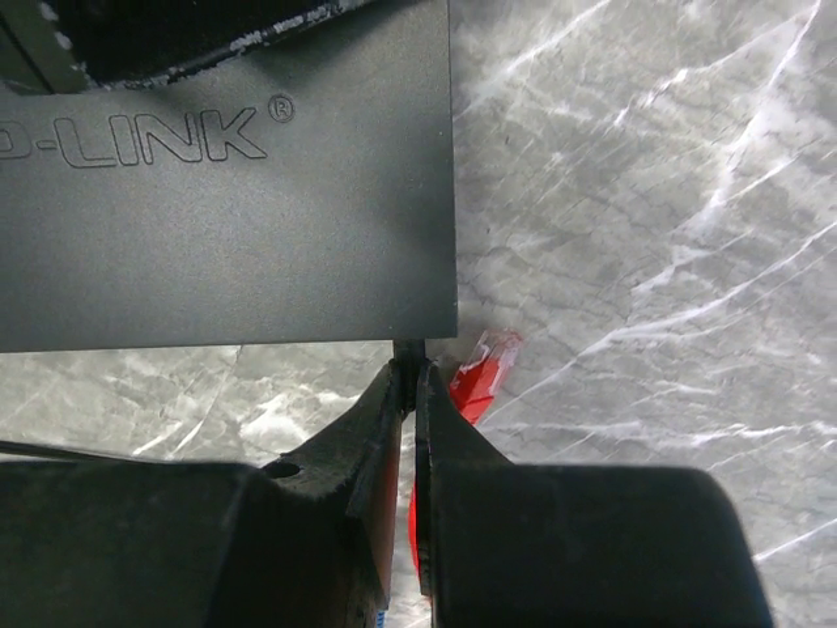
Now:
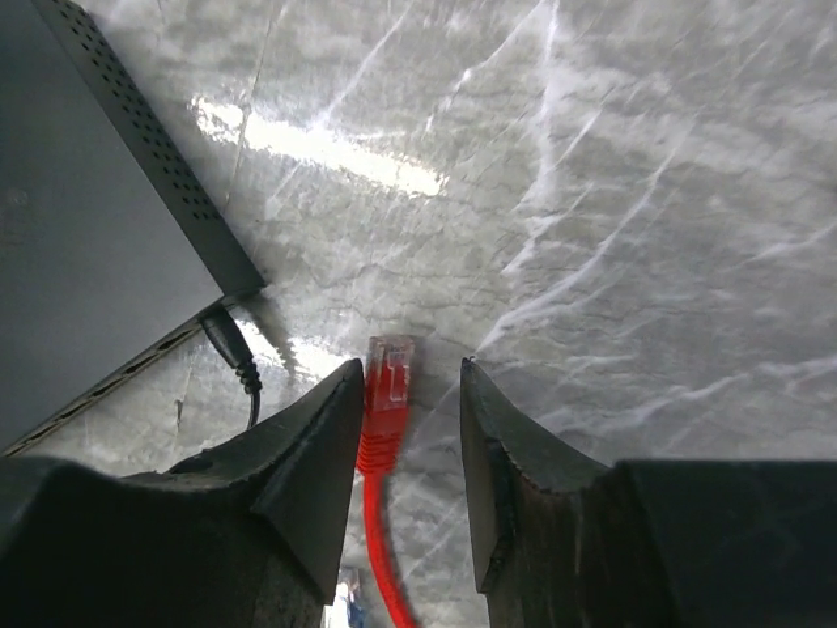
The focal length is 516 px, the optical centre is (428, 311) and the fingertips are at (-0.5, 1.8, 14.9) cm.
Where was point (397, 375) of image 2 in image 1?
[502, 371]
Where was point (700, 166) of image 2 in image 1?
out of view
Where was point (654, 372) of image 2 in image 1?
[726, 409]
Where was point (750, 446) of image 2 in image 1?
[772, 482]
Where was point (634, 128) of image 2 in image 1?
[815, 188]
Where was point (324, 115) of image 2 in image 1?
[508, 67]
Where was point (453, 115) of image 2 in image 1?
[648, 116]
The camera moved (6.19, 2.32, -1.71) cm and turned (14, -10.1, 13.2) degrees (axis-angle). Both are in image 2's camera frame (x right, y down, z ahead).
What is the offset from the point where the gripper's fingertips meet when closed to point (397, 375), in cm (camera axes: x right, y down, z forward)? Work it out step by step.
In image 1: (502, 371)
Lens distortion: small
Corrected for the turn = (502, 371) rotated by (-14, 10.1, -13.2) degrees = (634, 478)
Parallax in x = 634 - 397 = 237 px
Pixels from centre = 634 - 428 = 206 px
Depth = (focal length · move right - pixels from centre · move ahead) / parallax = (516 · 6.19 - 206 · (-1.71)) / 237 = (3194.04 - (-352.26)) / 237 = 3546.3 / 237 = 15.0 cm
Right of the camera = (x - centre x) · depth / focal length = (397 - 428) · 15.0 / 516 = -0.9 cm
Down from the camera = (y - centre y) · depth / focal length = (375 - 311) · 15.0 / 516 = 1.9 cm
From the fingertips = (right, down, depth) - fingertips = (-0.9, 1.9, 15.0) - (-0.5, 1.8, 14.9) = (-0.4, 0.1, 0.1) cm
Between the fingers? yes
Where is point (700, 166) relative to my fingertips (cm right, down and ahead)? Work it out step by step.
In image 1: out of view, so can't triangulate
Depth ≈ 13.8 cm
Right of the camera = (x - centre x) · depth / focal length = (700 - 428) · 13.8 / 516 = 7.3 cm
Down from the camera = (y - centre y) · depth / focal length = (166 - 311) · 13.8 / 516 = -3.9 cm
From the fingertips = (right, down, depth) - fingertips = (7.3, -3.9, 13.8) - (-0.5, 1.8, 14.9) = (7.8, -5.7, -1.1) cm
Between the fingers? no
